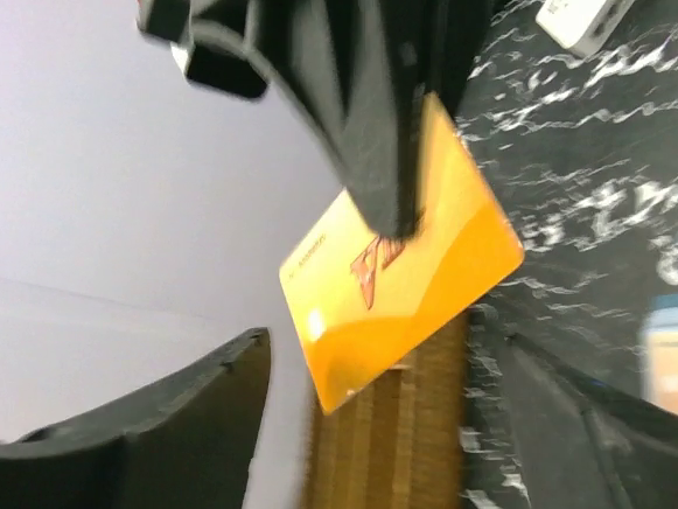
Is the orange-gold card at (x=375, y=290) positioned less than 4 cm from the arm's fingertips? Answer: yes
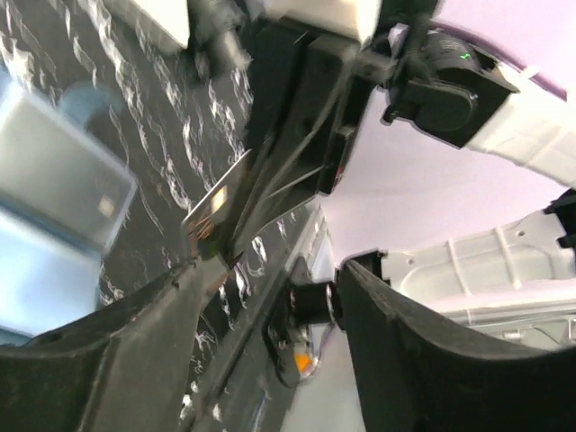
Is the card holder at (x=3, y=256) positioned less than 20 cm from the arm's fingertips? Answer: yes
